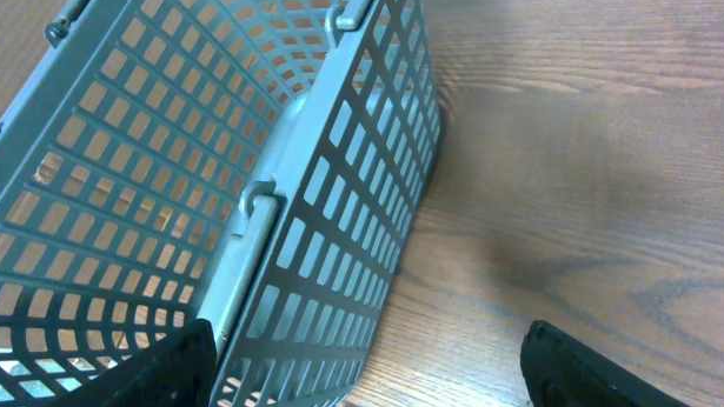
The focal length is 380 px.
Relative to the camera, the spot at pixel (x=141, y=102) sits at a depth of 36.3 centimeters.
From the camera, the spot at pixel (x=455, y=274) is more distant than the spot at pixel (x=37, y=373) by 12.4 centimeters.
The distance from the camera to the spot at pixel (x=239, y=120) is 46.8 centimeters.
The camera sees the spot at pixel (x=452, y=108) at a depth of 47.5 centimeters.
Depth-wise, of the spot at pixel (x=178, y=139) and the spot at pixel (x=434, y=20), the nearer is the spot at pixel (x=178, y=139).
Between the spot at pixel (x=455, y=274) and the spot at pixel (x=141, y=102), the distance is 35.2 centimeters.
